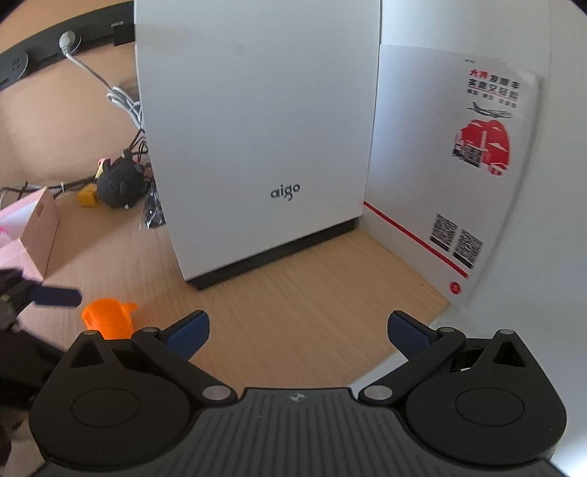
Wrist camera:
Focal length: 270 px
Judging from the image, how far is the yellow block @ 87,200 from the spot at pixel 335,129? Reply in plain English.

43.4 cm

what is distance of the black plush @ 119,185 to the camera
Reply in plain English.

About 34.7 cm.

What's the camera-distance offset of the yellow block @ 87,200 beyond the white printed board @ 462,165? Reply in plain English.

Something like 19.5 cm.

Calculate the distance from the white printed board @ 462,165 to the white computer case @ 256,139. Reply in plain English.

I'd say 16.2 cm.

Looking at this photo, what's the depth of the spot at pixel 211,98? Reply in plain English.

Roughly 15.8 cm from the viewpoint.

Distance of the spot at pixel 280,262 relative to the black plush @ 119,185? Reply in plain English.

Roughly 28.7 cm.

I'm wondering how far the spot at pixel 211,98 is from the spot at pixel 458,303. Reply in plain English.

26.5 cm or so.

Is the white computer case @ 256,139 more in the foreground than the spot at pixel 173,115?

no

